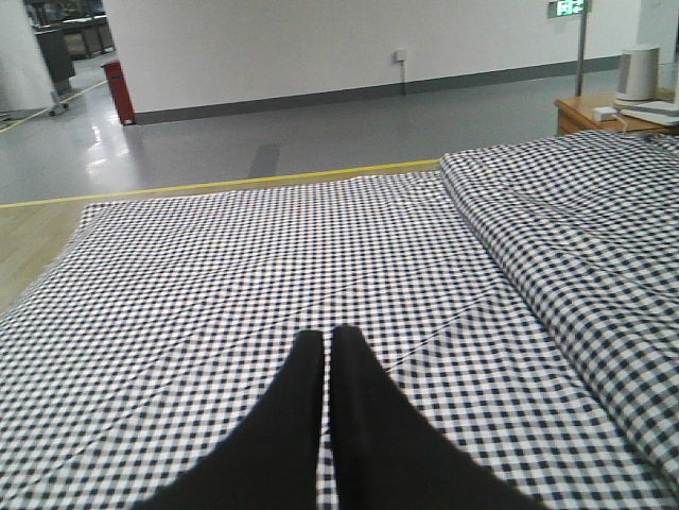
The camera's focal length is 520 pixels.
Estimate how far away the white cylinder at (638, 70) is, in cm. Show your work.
Actual span ~ 18.1 cm
Endpoints: (635, 100), (642, 45)
Span in the image = sqrt((642 - 635)**2 + (100 - 45)**2) = 55 px
Depth = focal length * actual span / span in the image = 520 * 18.1 / 55 = 171.1 cm
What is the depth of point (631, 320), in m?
0.69
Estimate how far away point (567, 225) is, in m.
0.95
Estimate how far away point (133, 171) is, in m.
3.74
